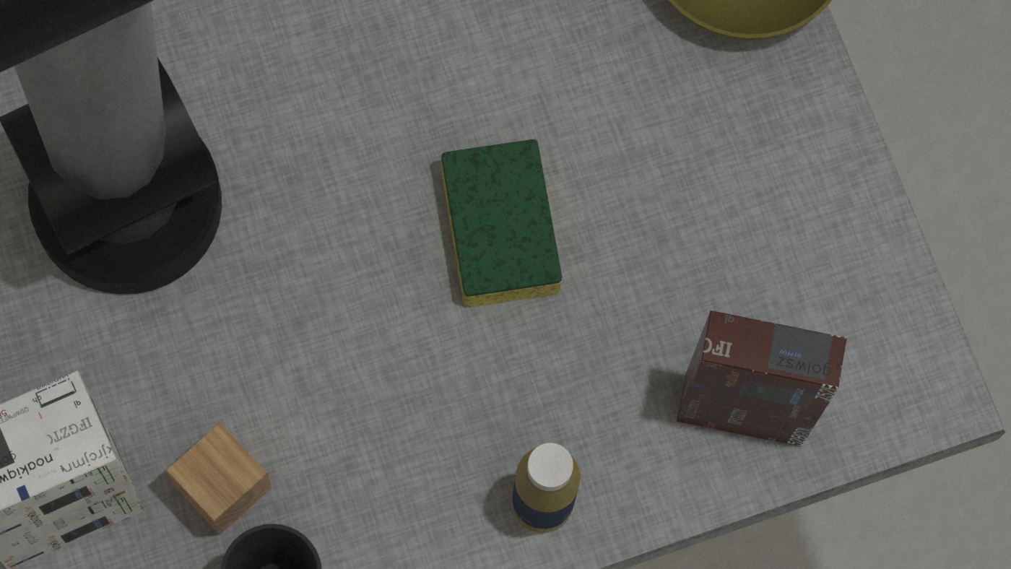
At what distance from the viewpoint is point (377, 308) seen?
70.63 inches

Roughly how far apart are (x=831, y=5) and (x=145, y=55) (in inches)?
61.61

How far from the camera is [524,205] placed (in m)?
1.784

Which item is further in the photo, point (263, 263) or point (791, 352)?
point (263, 263)

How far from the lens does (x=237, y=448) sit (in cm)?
171.0

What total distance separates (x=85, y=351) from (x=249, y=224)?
0.151 meters

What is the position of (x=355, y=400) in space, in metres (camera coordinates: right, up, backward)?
(-0.108, -0.083, -1.774)

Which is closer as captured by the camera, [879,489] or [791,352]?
[791,352]

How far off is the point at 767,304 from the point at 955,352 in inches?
5.55

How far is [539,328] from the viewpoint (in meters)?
1.793

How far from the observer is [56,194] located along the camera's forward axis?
1641mm

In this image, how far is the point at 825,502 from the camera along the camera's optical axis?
2.619 metres

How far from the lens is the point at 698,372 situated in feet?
5.383

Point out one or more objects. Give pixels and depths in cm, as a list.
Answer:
- block [219, 478]: 170.4 cm
- bottle [545, 488]: 164.1 cm

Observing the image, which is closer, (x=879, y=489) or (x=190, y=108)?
(x=190, y=108)

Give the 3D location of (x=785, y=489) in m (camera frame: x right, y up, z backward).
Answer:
(0.200, -0.147, -1.764)

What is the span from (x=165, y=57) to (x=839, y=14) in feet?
3.731

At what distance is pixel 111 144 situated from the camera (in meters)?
1.472
